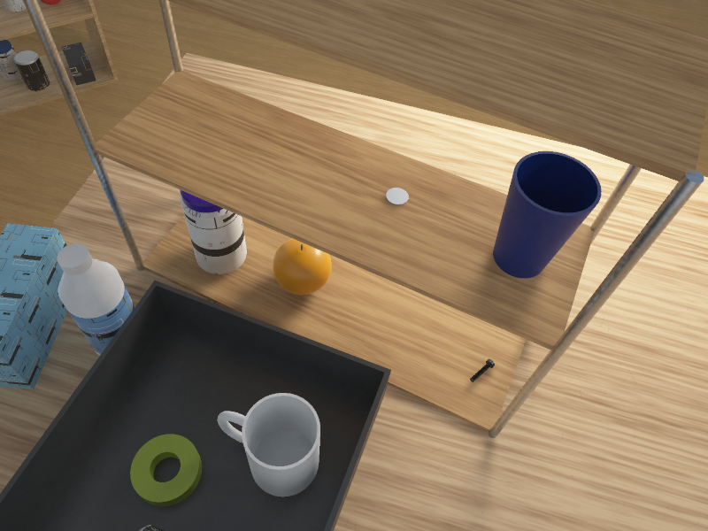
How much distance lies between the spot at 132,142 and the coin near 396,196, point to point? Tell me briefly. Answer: Somewhere around 28.7 centimetres.
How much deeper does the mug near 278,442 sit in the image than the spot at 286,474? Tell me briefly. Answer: Approximately 9.8 centimetres.
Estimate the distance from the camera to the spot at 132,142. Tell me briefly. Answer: I'd say 60.8 centimetres.
